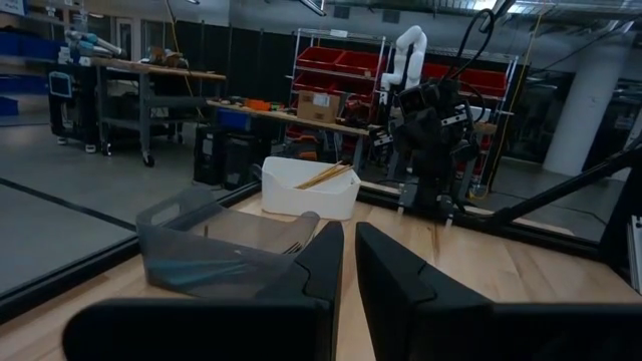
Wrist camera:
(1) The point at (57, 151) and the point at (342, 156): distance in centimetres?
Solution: 292 centimeters.
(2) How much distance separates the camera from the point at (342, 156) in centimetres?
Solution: 351 centimeters.
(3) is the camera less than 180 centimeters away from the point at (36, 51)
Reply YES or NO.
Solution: NO.
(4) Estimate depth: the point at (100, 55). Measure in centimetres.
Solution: 332 centimeters.
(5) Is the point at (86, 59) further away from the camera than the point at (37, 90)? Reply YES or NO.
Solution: NO.
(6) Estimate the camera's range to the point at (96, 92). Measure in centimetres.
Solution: 330 centimeters.
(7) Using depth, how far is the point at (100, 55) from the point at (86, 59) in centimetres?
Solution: 19 centimeters.
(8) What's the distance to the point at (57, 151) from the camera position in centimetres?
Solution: 327 centimeters.
